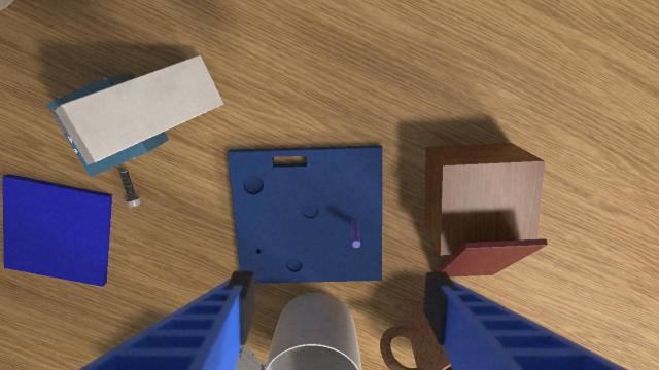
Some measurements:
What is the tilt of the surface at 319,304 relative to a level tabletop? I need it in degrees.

86

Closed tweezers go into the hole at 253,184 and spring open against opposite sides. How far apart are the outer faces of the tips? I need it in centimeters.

2

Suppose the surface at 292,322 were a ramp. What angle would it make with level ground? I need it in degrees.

87

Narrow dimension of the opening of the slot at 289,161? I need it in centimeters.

1

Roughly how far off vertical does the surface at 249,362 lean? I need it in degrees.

0

